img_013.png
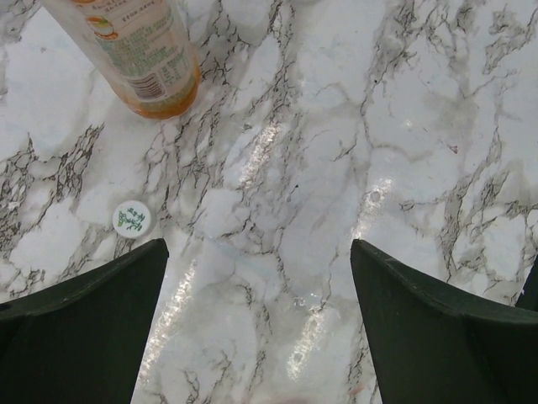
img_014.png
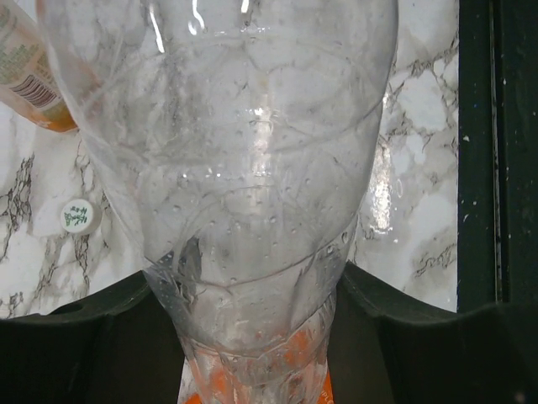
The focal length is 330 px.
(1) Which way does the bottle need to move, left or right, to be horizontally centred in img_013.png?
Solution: Right.
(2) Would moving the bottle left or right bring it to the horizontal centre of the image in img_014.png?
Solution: Right.
